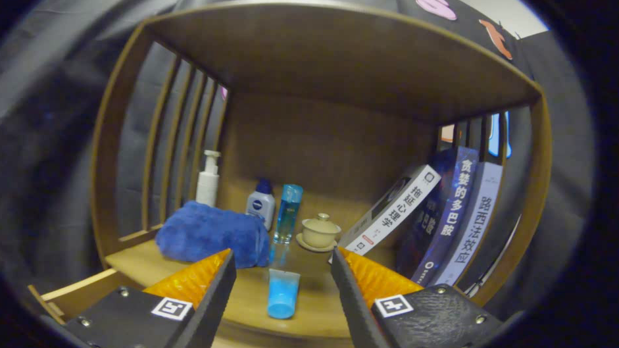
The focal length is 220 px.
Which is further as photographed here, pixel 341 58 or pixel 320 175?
pixel 320 175

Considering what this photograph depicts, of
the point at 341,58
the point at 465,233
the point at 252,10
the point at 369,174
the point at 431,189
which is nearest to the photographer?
the point at 252,10

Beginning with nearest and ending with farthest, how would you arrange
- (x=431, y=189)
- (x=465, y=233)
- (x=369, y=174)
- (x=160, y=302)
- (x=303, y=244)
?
(x=160, y=302) < (x=465, y=233) < (x=431, y=189) < (x=303, y=244) < (x=369, y=174)

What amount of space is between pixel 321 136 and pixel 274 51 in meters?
0.256

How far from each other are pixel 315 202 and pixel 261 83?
32.5cm

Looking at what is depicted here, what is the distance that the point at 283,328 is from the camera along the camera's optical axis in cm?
17.8

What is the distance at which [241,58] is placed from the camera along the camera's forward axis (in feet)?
0.959

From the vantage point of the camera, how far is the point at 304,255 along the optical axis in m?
0.380

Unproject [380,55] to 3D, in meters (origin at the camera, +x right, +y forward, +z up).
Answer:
(0.096, 0.227, 0.172)

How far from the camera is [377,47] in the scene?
8.24 inches

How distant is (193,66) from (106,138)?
229 mm

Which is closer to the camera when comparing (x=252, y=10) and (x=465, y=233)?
(x=252, y=10)

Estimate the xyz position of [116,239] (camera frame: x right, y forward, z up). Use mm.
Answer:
(-266, 195, -110)

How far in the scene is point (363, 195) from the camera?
1.593ft

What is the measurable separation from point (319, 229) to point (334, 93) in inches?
12.15

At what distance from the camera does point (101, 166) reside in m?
0.166

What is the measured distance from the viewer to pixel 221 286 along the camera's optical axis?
0.096 metres

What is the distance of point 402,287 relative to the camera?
8.9 centimetres

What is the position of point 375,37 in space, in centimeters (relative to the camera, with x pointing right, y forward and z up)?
(8.0, 18.8, 17.4)

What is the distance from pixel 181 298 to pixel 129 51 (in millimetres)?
303

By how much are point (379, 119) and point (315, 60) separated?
0.252 meters

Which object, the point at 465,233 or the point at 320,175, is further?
the point at 320,175

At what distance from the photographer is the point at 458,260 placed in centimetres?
21.5
